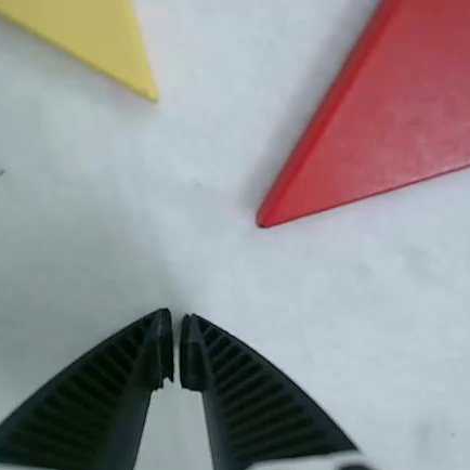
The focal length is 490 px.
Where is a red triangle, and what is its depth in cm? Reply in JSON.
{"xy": [429, 98], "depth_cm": 9.7}
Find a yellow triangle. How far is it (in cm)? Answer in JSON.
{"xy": [96, 31], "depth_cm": 9.3}
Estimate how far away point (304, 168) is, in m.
0.10
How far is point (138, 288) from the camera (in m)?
0.12
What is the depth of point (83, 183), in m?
0.11
